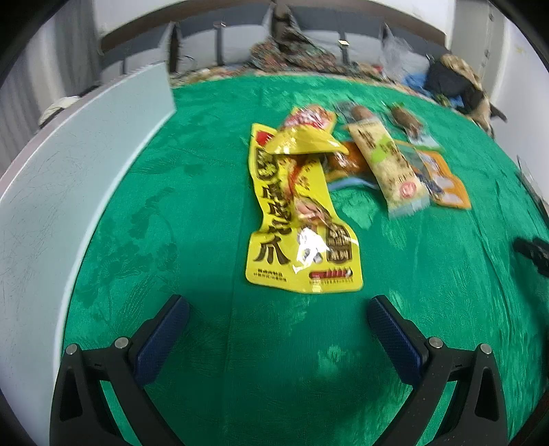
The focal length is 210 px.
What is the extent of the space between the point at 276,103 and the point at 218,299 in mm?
287

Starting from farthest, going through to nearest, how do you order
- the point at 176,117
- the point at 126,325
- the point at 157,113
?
the point at 176,117 → the point at 157,113 → the point at 126,325

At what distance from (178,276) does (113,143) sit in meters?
0.166

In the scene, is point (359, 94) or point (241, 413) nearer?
point (241, 413)

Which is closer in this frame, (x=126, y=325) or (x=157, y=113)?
(x=126, y=325)

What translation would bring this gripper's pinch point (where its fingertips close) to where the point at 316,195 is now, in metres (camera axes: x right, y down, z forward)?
(0.029, -0.064, 0.020)

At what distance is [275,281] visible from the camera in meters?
0.116

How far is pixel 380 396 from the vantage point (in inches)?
3.06

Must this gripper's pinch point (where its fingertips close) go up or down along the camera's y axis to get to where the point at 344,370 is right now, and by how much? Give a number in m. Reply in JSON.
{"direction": "down", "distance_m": 0.034}

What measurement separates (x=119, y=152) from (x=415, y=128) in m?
0.376

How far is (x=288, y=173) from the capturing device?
15.1cm

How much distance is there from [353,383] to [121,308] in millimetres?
145

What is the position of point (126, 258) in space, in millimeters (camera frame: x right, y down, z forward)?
(-110, 16, 127)

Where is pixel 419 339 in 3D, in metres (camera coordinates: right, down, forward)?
(0.057, 0.041, 0.063)

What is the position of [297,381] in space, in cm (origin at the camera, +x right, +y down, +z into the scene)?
(1.0, 7.2, 8.7)

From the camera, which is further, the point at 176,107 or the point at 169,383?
the point at 176,107

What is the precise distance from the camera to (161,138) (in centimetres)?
22.5

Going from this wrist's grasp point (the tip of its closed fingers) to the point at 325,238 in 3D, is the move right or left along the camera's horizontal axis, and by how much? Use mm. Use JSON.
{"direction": "right", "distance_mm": 29}

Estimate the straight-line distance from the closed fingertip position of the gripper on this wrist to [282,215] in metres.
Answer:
0.048

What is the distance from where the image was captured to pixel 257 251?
4.93 inches

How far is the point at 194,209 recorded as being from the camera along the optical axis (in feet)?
0.496

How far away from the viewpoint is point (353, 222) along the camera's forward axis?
0.142 m

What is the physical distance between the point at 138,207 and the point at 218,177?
0.250 feet

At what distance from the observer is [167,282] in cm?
11.8

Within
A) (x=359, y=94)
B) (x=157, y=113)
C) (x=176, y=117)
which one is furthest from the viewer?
(x=359, y=94)

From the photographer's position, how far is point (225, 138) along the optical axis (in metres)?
0.211
